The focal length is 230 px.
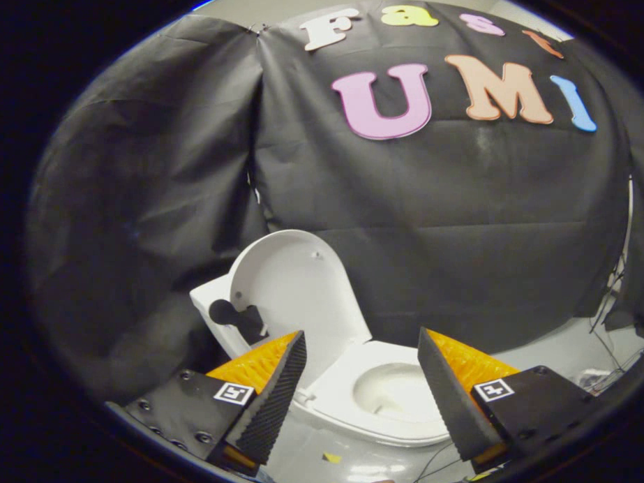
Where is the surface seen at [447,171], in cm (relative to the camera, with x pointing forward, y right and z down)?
(58.2, 36.5, -24.9)

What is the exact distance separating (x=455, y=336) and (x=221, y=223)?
0.979 m

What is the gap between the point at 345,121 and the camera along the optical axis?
0.656 meters

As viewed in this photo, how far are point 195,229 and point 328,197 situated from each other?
0.454 meters

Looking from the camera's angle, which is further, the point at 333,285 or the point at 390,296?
the point at 390,296

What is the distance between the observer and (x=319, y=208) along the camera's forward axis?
2.560 feet

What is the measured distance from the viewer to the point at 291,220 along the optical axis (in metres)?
0.832

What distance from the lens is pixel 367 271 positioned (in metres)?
0.783

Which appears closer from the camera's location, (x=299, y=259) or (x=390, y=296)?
(x=299, y=259)

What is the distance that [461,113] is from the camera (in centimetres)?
49.9

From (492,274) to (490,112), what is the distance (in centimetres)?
63.2

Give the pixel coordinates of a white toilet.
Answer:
(375, 399)

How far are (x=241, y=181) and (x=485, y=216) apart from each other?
844 mm

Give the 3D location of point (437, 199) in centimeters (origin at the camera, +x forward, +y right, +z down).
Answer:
(62.0, 34.3, -14.9)

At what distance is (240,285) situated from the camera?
1.376 feet

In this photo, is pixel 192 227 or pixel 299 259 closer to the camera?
pixel 299 259

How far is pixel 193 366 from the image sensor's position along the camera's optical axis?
0.468 meters
